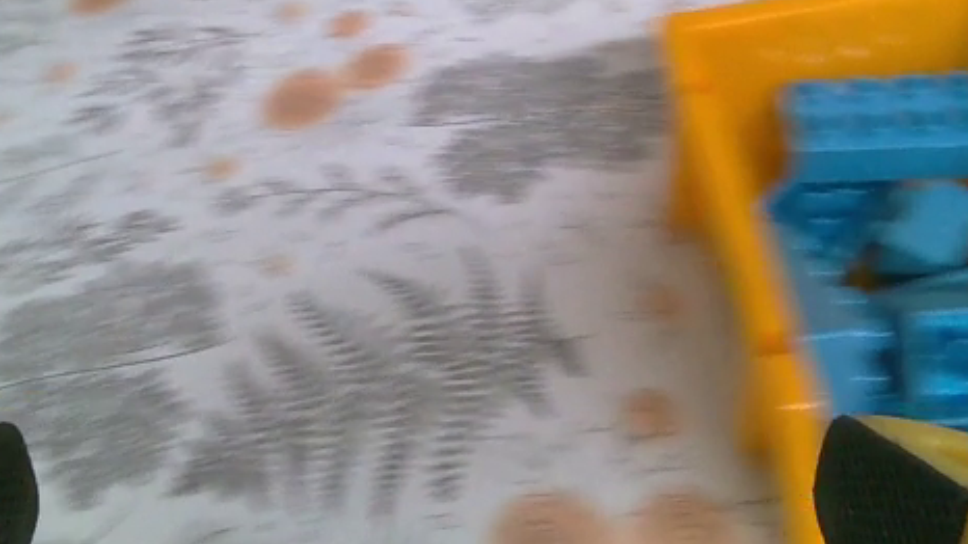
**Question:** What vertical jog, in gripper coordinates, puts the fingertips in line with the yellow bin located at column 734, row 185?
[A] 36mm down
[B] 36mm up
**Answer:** [A]

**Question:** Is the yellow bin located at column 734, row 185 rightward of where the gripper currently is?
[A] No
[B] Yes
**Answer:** [B]

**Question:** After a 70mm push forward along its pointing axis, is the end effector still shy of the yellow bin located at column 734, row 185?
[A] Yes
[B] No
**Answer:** [A]

